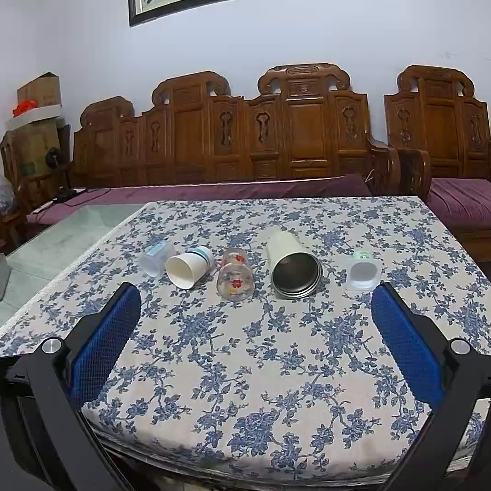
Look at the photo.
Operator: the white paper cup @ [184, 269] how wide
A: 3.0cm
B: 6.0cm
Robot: B
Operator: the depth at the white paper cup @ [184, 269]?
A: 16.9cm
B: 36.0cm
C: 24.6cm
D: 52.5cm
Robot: D
